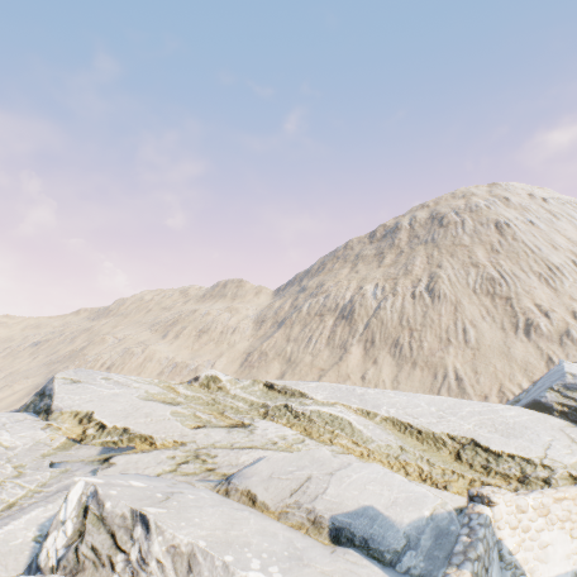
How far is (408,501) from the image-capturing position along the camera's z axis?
26.7ft

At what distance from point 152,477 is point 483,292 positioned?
57.5m

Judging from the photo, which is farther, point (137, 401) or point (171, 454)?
point (137, 401)

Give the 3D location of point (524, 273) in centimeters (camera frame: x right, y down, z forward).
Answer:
(3428, -202, 5777)

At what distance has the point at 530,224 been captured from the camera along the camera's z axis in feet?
229

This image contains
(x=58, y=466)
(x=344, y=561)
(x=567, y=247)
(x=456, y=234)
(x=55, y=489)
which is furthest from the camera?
(x=456, y=234)

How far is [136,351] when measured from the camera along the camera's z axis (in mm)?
76747

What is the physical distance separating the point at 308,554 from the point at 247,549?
112 cm

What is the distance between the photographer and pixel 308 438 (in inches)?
504

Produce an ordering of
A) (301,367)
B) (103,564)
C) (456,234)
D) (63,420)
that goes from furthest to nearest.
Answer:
(456,234), (301,367), (63,420), (103,564)

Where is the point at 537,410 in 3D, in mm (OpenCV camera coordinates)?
(11694, 5757, 18858)

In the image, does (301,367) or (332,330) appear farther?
(332,330)

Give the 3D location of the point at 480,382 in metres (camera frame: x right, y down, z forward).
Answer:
(20.33, 10.03, 42.57)

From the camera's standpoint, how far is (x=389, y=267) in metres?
75.5

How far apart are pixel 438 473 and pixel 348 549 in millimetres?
7050

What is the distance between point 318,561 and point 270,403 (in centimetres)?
932

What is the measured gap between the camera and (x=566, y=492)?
9.24 meters

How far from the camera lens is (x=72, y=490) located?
6.29 m

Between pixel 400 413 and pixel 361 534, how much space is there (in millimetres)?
8134

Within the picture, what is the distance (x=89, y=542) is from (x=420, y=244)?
78.5 meters

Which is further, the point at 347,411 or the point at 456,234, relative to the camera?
the point at 456,234

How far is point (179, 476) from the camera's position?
10.3 meters

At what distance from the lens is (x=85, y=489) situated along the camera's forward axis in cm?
621
